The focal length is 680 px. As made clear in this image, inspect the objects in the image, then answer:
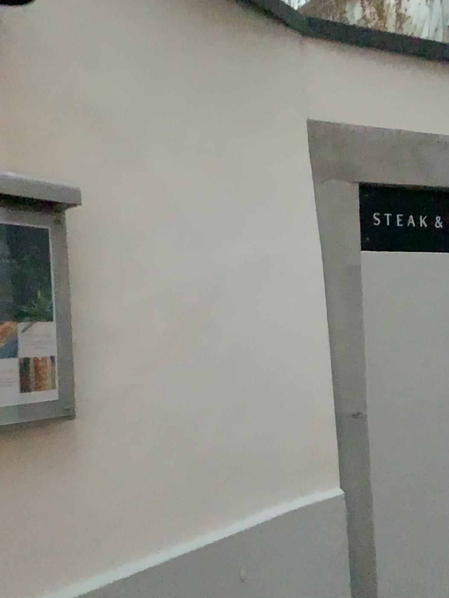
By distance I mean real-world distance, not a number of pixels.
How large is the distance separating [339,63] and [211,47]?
0.71 m

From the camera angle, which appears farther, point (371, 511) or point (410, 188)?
point (410, 188)

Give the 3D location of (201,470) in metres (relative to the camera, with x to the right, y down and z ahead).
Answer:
(-0.07, 0.53, 2.08)

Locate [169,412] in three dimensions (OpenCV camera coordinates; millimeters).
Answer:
(-161, 333, 1993)

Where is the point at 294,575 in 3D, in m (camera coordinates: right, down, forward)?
(0.24, 0.95, 2.31)

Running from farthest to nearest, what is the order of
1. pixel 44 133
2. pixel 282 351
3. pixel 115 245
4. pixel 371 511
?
pixel 371 511 > pixel 282 351 > pixel 115 245 > pixel 44 133

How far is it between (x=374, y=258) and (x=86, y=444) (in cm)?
158

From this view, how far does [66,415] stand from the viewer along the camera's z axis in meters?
1.67

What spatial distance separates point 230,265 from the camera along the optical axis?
230cm

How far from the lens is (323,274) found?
268 centimetres

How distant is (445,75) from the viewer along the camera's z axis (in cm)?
307

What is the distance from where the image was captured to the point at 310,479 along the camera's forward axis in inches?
97.5

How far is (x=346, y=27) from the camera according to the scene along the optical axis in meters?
2.82

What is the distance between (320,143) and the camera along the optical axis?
2.75 metres

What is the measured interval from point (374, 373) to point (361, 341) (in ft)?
0.48

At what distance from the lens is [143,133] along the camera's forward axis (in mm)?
2043

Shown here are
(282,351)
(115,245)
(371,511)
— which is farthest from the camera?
(371,511)

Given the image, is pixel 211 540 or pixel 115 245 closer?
pixel 115 245

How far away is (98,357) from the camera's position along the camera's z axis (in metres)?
1.81

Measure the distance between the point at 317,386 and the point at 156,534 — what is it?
2.98 feet

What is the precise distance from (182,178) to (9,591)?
49.8 inches

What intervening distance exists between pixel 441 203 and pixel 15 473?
2262 mm

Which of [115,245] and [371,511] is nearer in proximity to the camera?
[115,245]
